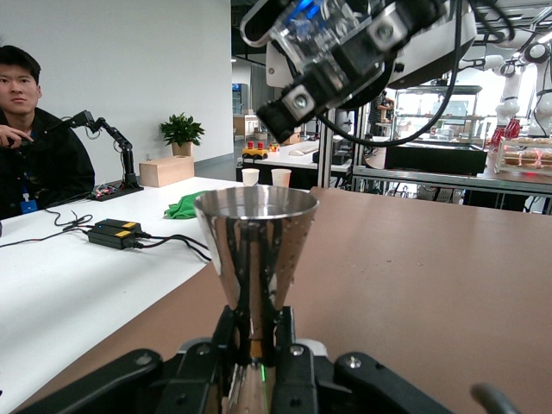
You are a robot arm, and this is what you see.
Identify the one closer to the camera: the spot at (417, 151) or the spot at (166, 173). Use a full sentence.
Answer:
Depth-wise, of the spot at (417, 151) and the spot at (166, 173), the nearer is the spot at (166, 173).
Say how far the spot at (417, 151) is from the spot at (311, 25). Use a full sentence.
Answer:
The actual distance between the spot at (417, 151) and the spot at (311, 25) is close to 1662 millimeters.
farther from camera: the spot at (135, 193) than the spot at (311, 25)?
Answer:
yes
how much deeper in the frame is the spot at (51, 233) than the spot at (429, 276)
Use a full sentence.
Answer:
Compared with the spot at (429, 276), the spot at (51, 233) is farther from the lens by 194 millimeters.
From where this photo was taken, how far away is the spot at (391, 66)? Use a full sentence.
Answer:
The estimated depth of the spot at (391, 66) from the camera is 255 millimeters.
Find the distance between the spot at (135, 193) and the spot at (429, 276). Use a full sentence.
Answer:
The distance from the spot at (135, 193) to the spot at (429, 276) is 1027 millimeters.
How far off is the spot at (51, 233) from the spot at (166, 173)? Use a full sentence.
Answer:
The estimated distance from the spot at (51, 233) to the spot at (166, 173) is 570 millimeters.
